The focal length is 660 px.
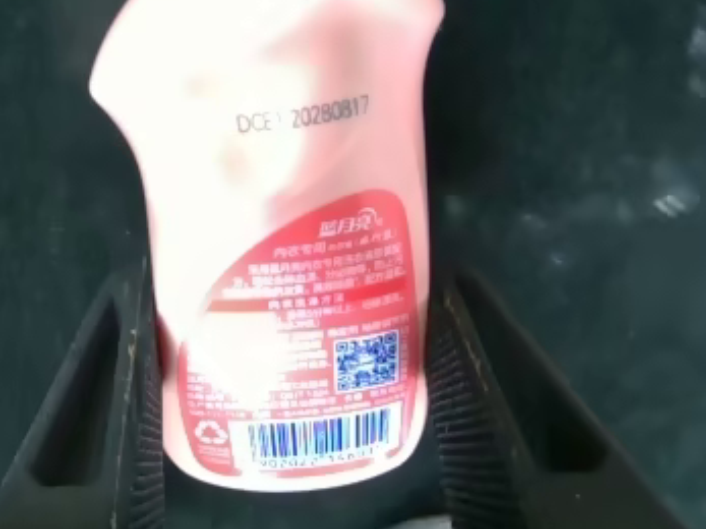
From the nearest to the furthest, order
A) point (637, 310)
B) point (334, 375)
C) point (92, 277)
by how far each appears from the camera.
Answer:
point (334, 375) < point (92, 277) < point (637, 310)

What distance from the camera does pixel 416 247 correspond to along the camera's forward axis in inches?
4.08

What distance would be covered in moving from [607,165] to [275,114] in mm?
93

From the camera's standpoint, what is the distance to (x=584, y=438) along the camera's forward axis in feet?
0.28

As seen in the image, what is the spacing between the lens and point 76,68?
112 mm

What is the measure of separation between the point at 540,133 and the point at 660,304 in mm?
63

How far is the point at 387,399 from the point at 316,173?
0.04 m

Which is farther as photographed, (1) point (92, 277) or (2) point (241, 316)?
(1) point (92, 277)

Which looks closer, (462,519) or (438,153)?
(462,519)

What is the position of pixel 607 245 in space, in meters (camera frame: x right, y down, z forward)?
(0.058, -0.004, 0.166)

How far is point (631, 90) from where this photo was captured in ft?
0.48

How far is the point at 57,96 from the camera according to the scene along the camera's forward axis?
11.3 cm

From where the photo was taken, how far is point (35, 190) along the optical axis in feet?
0.39

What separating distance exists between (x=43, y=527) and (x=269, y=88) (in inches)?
2.35

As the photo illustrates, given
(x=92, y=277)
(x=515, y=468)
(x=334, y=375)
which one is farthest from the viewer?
(x=92, y=277)

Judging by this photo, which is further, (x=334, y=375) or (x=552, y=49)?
(x=552, y=49)

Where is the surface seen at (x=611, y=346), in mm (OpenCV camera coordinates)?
(65, 22, 183)

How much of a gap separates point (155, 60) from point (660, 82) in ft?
0.35

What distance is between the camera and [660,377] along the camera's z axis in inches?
7.62

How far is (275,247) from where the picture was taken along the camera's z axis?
0.306 feet

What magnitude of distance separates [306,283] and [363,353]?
1.5 centimetres

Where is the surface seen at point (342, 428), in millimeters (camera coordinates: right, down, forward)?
(-2, 26, 105)

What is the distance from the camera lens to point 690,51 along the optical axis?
0.15 meters
